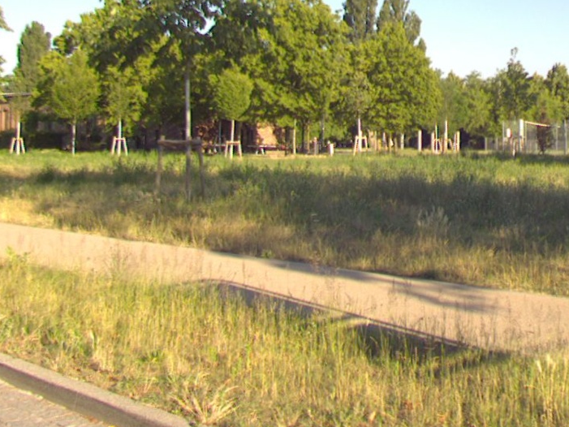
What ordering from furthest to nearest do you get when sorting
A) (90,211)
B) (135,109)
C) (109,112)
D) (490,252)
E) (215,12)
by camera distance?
(109,112) → (135,109) → (90,211) → (215,12) → (490,252)

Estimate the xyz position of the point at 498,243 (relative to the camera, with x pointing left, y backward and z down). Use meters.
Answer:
(-2.59, -9.65, 0.37)

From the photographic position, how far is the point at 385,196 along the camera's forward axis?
582 inches

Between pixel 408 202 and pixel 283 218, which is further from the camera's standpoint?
pixel 408 202

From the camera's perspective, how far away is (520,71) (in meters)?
37.3

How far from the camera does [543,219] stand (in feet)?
40.4

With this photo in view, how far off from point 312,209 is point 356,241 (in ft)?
6.91

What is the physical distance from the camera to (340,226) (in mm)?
11199

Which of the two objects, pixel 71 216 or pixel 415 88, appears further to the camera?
pixel 415 88

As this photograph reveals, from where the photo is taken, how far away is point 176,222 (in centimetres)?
1265

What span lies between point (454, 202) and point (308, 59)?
34918mm

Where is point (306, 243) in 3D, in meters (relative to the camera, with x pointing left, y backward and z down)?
(-0.29, -10.13, 0.36)

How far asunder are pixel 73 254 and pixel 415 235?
4326 millimetres

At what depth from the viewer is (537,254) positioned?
875 cm

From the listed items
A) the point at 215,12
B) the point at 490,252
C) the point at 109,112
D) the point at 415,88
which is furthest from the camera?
the point at 109,112

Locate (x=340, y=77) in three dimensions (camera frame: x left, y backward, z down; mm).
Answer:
(-3518, -50553, -8263)

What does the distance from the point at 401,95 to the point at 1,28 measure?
31505 mm

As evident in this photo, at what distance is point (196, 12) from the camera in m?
14.6

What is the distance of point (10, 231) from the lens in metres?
14.3

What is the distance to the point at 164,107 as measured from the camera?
62.3 metres

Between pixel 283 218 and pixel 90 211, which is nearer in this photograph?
pixel 283 218

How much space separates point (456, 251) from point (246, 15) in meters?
7.26

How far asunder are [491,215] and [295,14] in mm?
39427
